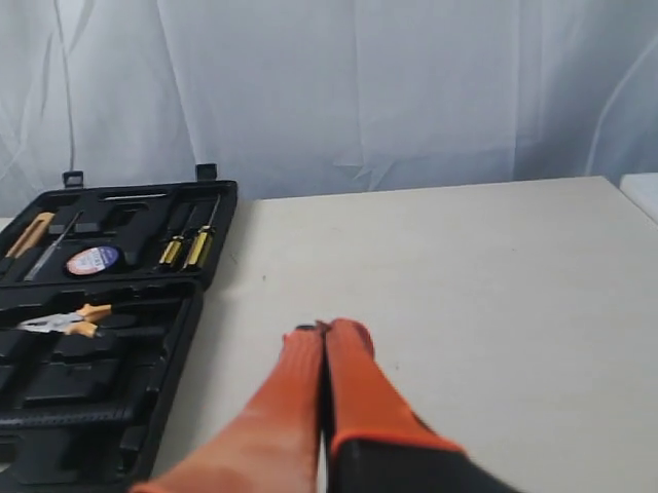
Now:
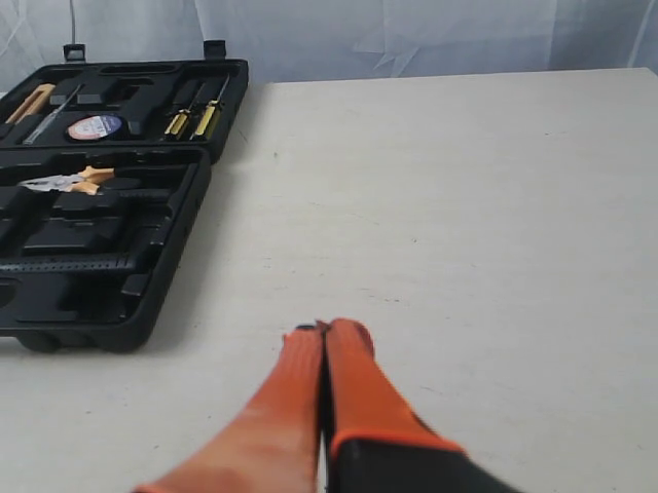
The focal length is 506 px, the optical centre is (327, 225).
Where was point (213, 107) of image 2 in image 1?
[205, 233]
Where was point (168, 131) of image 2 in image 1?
[162, 261]
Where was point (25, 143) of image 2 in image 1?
[25, 280]
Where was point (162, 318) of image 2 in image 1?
[158, 468]
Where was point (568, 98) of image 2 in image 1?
[532, 210]
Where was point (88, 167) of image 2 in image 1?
[87, 305]
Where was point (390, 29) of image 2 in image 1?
[366, 146]
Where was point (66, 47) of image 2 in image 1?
[65, 174]
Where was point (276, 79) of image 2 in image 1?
[263, 196]
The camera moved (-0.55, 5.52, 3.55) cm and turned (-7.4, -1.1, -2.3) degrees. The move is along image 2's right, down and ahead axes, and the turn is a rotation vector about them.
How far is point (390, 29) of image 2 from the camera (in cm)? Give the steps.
In image 1: (366, 146)
Lens distortion: small
Without the rotation = (366, 146) rotated by (7.4, 1.1, 2.3) degrees = (382, 79)
Shift in y = 79 - 29 = 50 px
Pixels from centre = 79 - 225 = -146 px
Depth = (focal length * move down - pixels from centre * move ahead) / shift = (506 * 5.52 - (-146) * 3.55) / 50 = (2793.12 - (-518.3)) / 50 = 3311.42 / 50 = 66.2 cm
